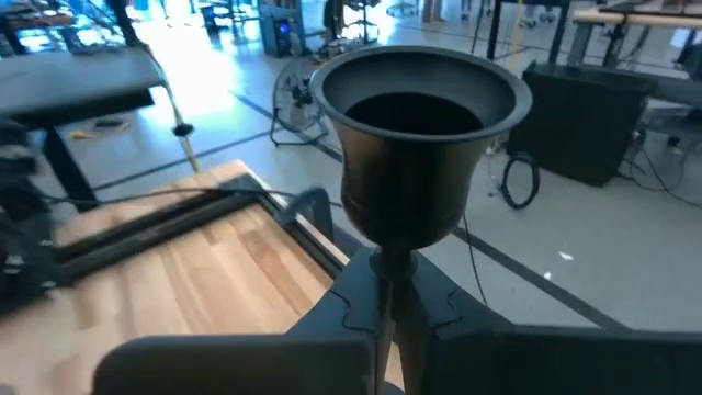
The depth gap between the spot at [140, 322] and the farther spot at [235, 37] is 4.9 metres.
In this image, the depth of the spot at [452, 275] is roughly 1.6 metres.
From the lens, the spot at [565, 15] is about 2.2 metres away.
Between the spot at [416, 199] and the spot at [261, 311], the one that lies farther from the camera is the spot at [261, 311].
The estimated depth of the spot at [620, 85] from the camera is 1.8 metres.
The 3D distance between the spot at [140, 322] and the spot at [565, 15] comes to 2.7 metres.
